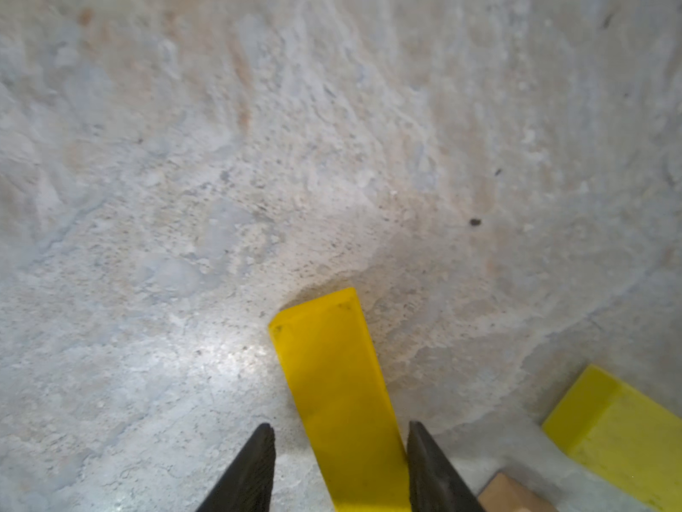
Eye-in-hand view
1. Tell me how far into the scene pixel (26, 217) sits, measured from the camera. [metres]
I'd say 0.101 metres.
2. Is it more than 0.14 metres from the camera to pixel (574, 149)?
no
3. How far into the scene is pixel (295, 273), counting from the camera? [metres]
Somewhere near 0.102 metres.
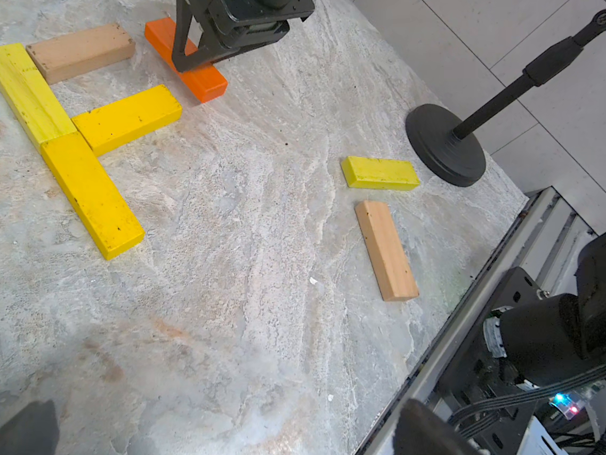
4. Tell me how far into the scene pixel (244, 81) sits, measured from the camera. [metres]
I'd say 0.368 metres.
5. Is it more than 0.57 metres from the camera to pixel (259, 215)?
no
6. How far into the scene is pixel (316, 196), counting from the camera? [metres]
Somewhere near 0.350 metres.
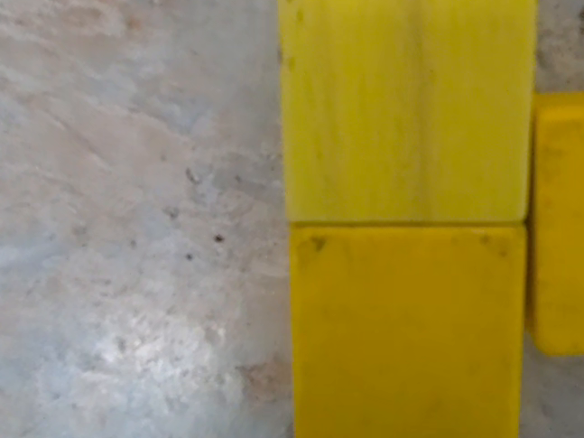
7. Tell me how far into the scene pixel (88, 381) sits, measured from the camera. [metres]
I'd say 0.109 metres.
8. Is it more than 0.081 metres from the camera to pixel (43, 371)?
yes
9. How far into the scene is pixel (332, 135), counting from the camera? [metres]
Somewhere near 0.071 metres.
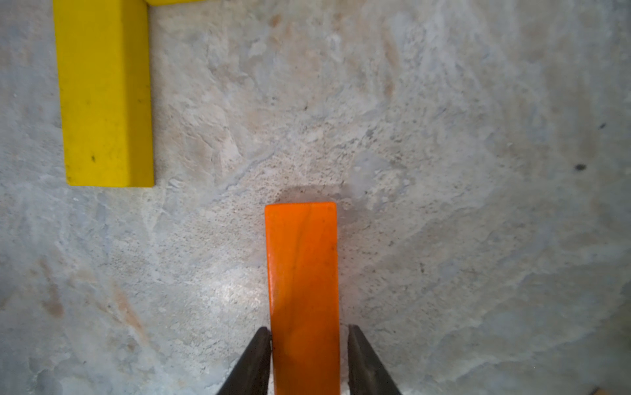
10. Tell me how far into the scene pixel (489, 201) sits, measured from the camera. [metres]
I'd say 0.095 metres.
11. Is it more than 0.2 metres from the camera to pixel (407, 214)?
no
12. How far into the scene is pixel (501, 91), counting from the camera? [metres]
Somewhere near 0.091 metres.
